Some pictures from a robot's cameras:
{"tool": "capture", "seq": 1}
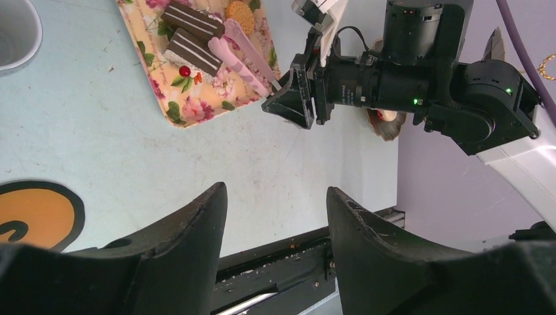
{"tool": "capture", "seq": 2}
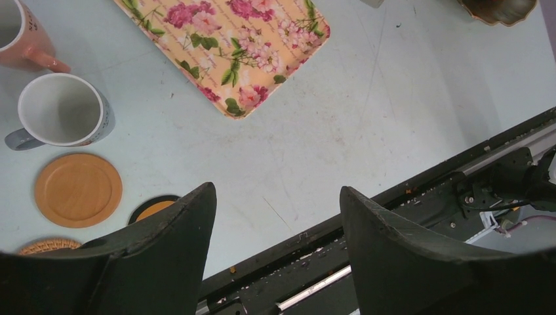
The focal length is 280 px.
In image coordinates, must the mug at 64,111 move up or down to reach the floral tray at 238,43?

up

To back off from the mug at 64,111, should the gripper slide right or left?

right

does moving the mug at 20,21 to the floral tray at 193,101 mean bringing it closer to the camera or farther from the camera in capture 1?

farther

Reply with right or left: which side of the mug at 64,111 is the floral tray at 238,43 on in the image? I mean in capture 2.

right

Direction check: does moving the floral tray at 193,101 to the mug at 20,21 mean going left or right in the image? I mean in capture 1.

left

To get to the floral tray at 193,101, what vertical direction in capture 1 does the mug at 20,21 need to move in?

down

